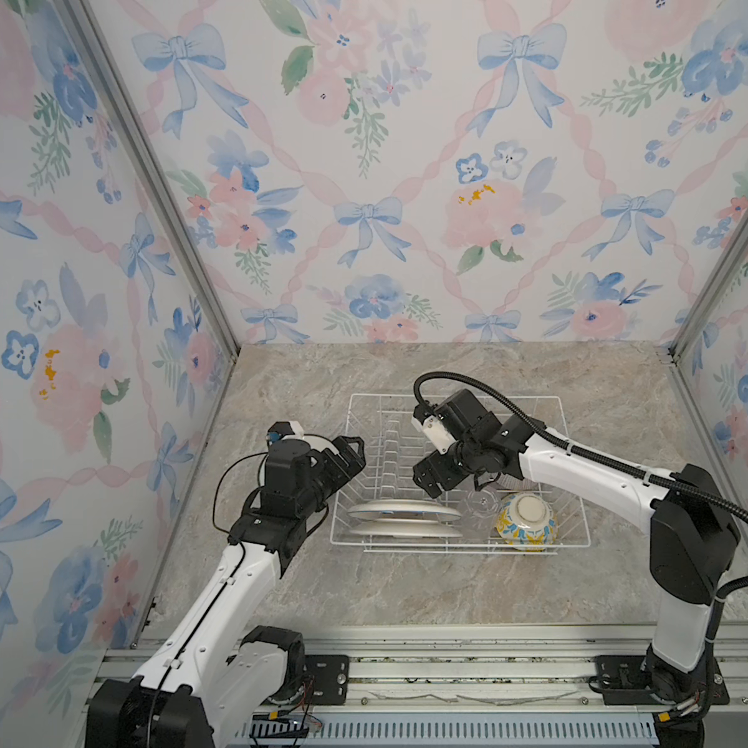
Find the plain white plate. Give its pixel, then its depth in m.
(406, 526), 0.930 m
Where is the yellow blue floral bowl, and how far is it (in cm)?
(525, 522), 85.1 cm
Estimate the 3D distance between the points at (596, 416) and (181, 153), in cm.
102.0
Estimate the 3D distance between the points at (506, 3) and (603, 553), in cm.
94.6
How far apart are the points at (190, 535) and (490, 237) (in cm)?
87.0
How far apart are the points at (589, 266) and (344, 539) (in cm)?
79.9
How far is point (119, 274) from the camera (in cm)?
82.6
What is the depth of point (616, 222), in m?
0.990
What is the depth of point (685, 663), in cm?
62.0
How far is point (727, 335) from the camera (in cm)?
107.4
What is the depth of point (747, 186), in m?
0.918
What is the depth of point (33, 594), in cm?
64.9
